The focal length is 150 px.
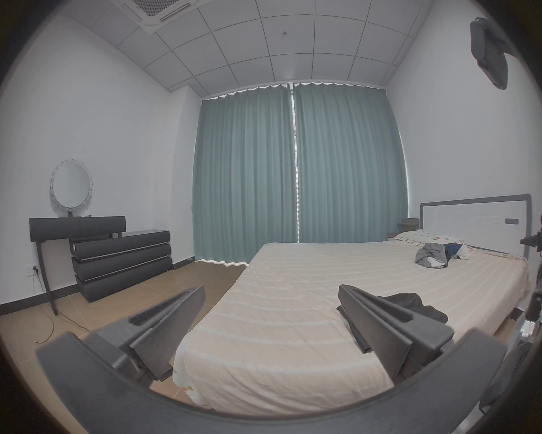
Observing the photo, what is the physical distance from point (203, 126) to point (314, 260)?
2.646 m

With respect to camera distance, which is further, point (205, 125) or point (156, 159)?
point (205, 125)

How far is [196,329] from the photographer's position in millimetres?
317

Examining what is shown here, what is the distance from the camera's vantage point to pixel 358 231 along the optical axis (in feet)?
5.978

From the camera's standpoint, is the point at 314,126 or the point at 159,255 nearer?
the point at 159,255

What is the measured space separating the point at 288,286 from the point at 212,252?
185.7 centimetres

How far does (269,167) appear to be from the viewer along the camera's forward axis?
1993mm

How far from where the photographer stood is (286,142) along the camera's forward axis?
1.935 m

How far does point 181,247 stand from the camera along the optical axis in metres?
1.920

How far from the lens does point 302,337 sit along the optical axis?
1.025ft

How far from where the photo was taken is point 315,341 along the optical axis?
0.295m

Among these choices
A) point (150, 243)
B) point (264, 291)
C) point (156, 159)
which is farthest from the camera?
point (156, 159)

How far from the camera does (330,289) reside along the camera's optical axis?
56.8 centimetres

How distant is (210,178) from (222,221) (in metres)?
0.686

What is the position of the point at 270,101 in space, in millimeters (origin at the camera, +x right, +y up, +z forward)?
(2, 1834, 1956)

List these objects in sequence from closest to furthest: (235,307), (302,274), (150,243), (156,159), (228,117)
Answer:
(235,307), (302,274), (150,243), (156,159), (228,117)

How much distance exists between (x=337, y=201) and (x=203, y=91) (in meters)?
2.895

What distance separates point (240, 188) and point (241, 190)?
1.00 inches

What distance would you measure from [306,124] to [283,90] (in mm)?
758

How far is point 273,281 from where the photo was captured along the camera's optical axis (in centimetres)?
66.3

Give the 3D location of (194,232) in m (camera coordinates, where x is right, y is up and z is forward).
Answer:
(-1.215, -0.243, 2.198)

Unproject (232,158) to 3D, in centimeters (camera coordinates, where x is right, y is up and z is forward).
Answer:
(-57.5, 88.4, 207.8)

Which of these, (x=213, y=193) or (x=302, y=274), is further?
(x=213, y=193)
